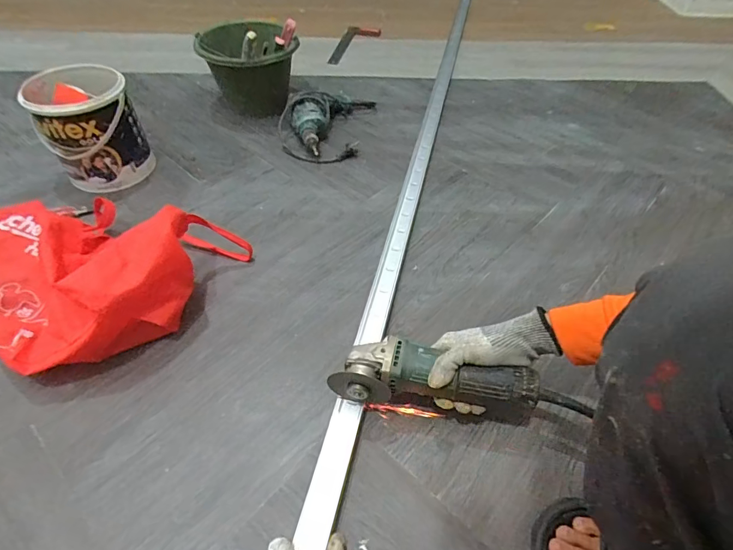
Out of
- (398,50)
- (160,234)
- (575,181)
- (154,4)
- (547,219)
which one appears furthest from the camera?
(154,4)

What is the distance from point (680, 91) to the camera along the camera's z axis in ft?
4.214

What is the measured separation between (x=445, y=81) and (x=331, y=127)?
44.2 centimetres

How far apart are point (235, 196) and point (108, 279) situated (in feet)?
1.269

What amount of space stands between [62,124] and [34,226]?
24.5 cm

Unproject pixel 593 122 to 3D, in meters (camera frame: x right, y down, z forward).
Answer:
(0.626, -0.420, 1.146)

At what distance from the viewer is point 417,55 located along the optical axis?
55.03 inches

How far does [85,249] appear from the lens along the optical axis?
27.01 inches

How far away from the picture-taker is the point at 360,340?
0.677 m

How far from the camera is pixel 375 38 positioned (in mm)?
1451

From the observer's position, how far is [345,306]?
28.56 inches

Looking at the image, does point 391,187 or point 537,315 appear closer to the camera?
point 537,315

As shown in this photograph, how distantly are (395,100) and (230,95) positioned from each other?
0.461 m

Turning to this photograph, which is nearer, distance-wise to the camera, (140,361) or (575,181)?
(140,361)

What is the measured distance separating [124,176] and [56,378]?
46.2 centimetres

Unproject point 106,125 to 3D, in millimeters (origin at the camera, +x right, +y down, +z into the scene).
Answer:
(-510, -292, 814)

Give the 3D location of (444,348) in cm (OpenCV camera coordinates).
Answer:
(10.4, 9.8, 55.6)

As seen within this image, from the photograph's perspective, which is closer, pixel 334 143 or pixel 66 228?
pixel 66 228

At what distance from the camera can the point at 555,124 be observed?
1126 millimetres

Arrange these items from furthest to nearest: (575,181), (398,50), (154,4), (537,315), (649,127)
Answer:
(154,4), (398,50), (649,127), (575,181), (537,315)

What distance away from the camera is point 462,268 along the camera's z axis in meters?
0.788

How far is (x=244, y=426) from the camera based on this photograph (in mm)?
573

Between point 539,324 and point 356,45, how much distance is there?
4.118 feet
